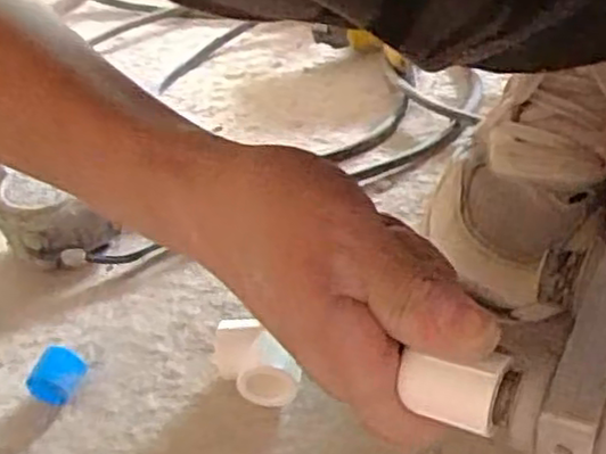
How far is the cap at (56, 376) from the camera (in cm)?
39.1
